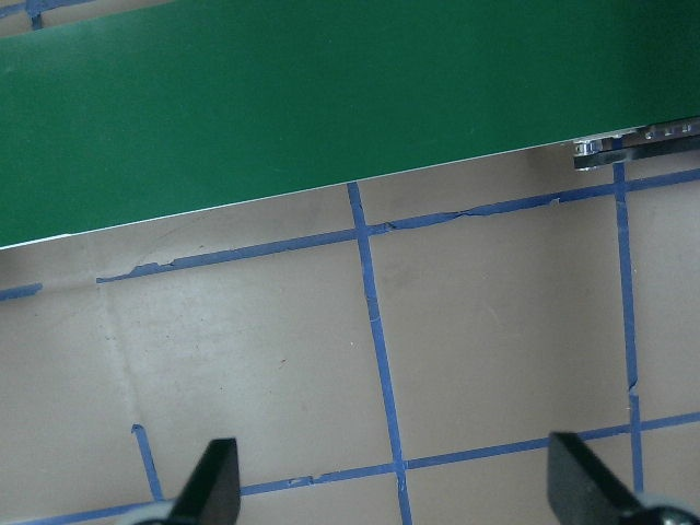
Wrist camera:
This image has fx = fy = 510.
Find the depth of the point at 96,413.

It's about 0.495 m away.

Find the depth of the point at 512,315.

It's about 0.480 m away.

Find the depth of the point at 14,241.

It's about 0.391 m away.

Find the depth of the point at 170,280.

It's about 0.471 m away.

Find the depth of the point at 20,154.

It's about 0.380 m away.

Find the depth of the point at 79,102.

It's about 0.374 m away.

